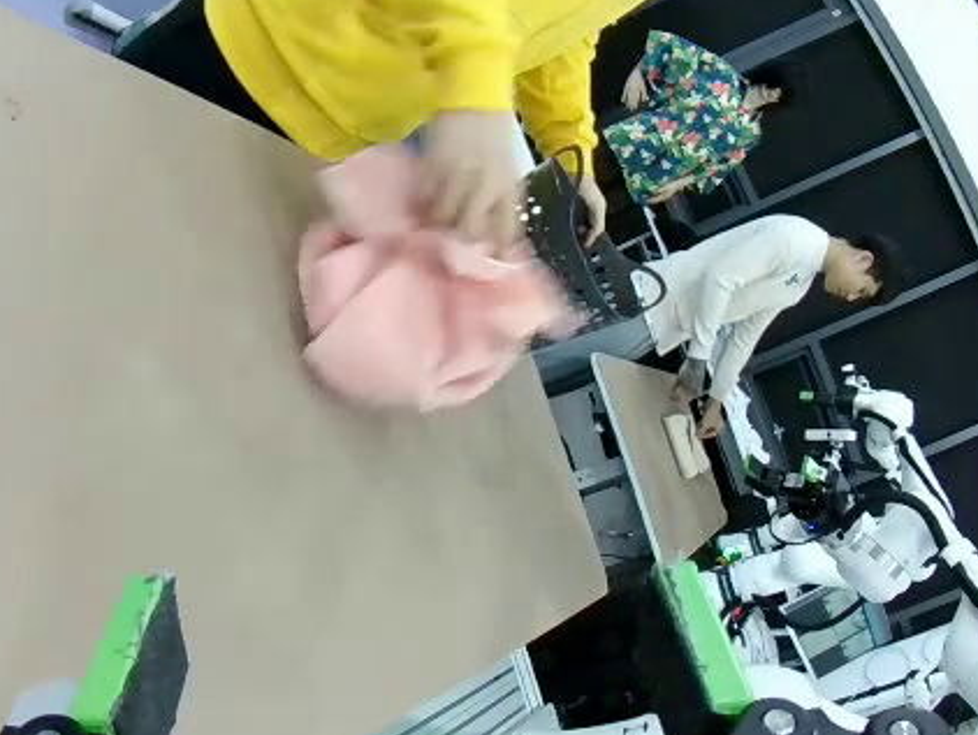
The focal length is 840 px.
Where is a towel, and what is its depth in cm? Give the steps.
Position in the image: (422, 318)
Endpoints: (326, 167), (481, 393)
Size in the image = √((481 - 326)² + (393 - 167)²) = 274 px
True size ≈ 26.1 cm
Depth = focal length × true size / size in the image = 840 × 26.1 / 274 = 80.0 cm
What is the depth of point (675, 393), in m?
2.526
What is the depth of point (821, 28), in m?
3.165
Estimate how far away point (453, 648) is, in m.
0.780
